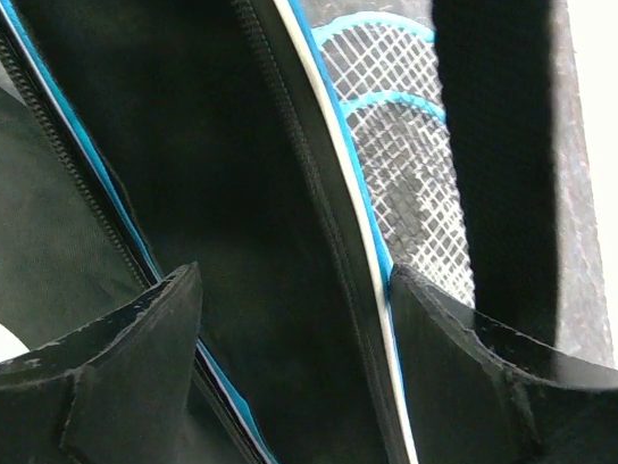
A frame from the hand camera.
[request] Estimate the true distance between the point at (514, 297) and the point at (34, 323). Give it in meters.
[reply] ~0.191 m.
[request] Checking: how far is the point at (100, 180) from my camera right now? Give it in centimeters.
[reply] ~15.7 cm.
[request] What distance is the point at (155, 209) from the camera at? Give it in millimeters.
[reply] ~163 mm.
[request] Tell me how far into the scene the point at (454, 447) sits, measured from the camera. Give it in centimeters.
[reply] ~8.8 cm.
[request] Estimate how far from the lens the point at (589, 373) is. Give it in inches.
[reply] ~2.8 in.
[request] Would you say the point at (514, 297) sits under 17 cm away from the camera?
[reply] Yes.
